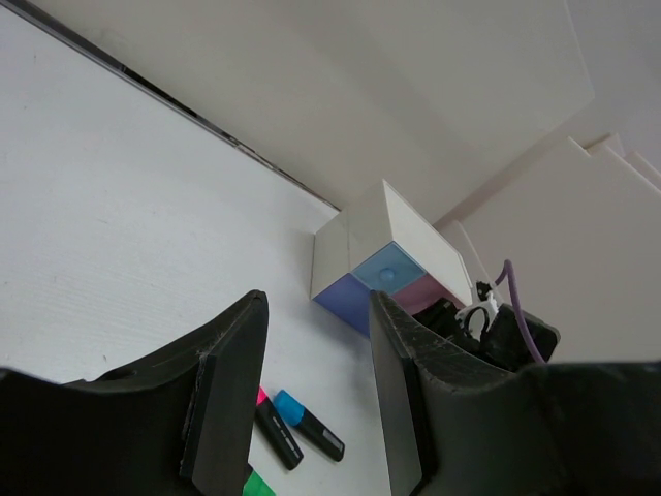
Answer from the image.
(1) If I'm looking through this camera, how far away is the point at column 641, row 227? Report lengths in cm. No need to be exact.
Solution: Roughly 76 cm.
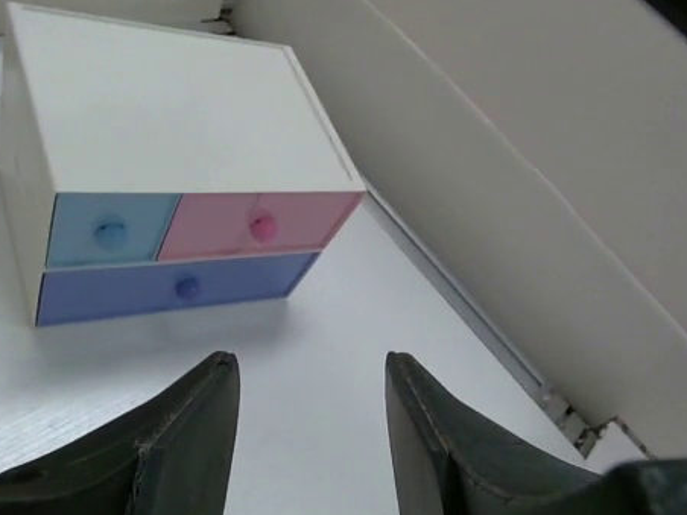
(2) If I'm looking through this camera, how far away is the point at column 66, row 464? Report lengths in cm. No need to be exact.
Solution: Roughly 8 cm.
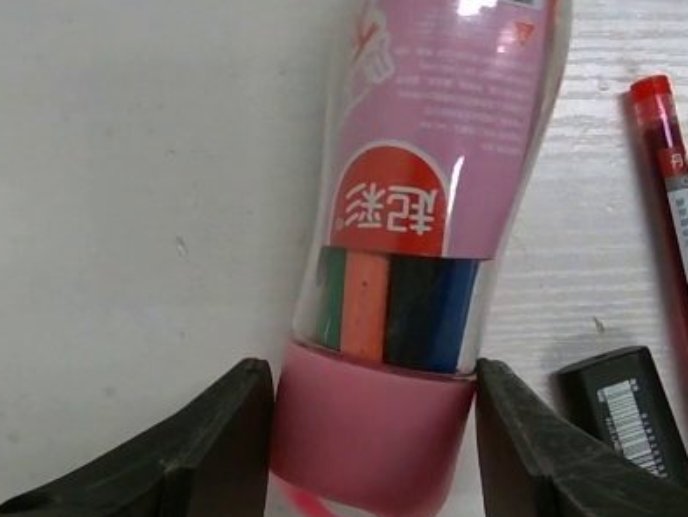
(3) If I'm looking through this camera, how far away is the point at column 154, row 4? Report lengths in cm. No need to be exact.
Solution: Roughly 18 cm.
